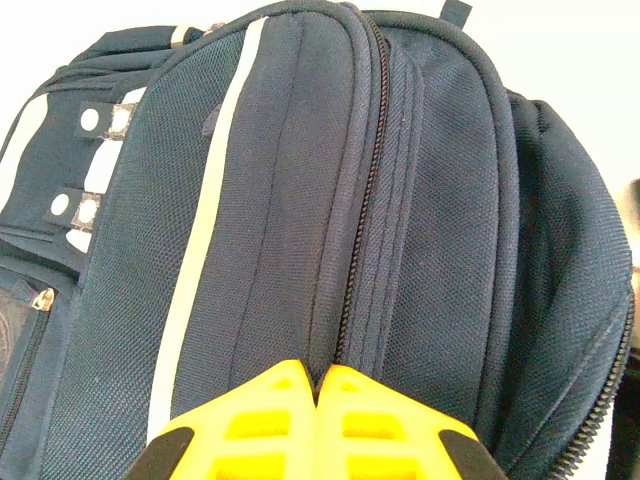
point (140, 372) camera range (centimeters): 13.3
closest to lens, point (332, 133) or point (107, 381): point (332, 133)
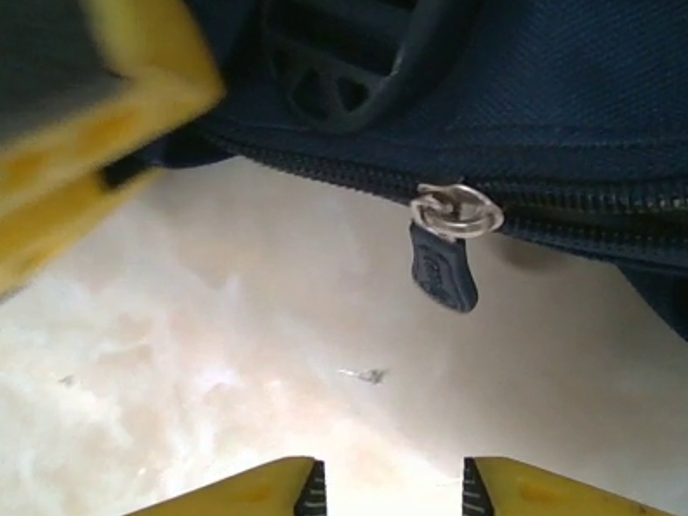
point (574, 124) camera range (centimeters): 9.8
closest to lens, point (449, 160) or point (395, 294): point (449, 160)
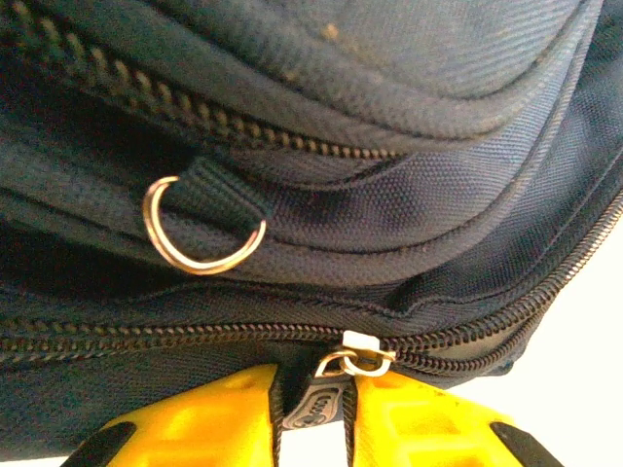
point (65, 332) camera range (centimeters): 6.4
closest to lens, point (21, 276) or point (451, 235): point (21, 276)
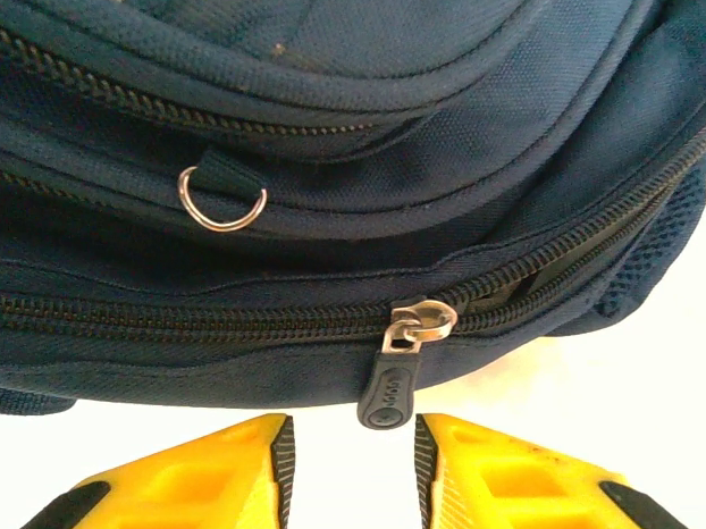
point (434, 476) camera range (centimeters): 7.6
closest to lens, point (697, 297) or point (537, 285): point (537, 285)
